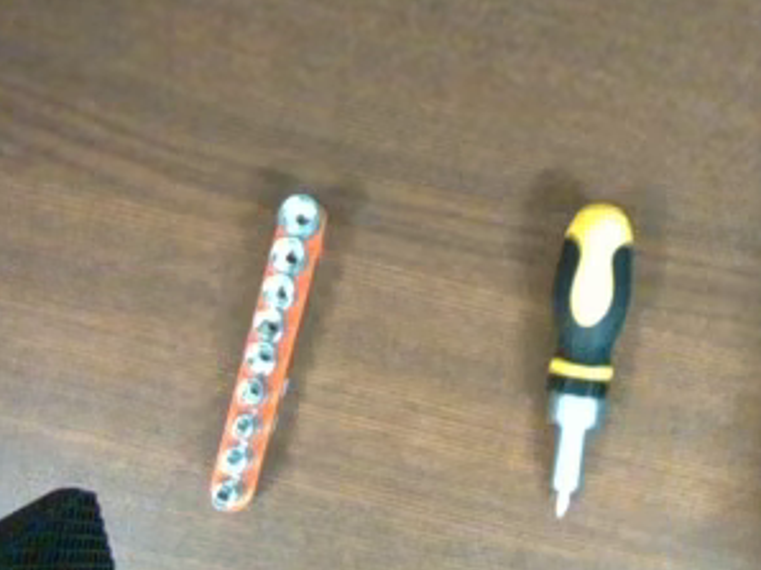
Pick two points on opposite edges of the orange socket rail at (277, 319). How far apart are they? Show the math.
Actual size: about 12.0 cm
Opposite edges: (228, 509), (309, 197)
Size in the image = sqrt((309 - 228)^2 + (509 - 197)^2) = 322 px
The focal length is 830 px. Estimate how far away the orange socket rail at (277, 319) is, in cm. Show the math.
Distance from the camera = focal length * actual size / size in the image = 830 * 12.0 / 322 = 30.9 cm
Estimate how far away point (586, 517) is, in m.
0.328
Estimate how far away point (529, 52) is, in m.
0.361
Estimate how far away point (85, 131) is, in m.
0.340
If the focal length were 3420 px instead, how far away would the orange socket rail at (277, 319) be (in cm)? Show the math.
Distance from the camera = focal length * actual size / size in the image = 3420 * 12.0 / 322 = 127.5 cm
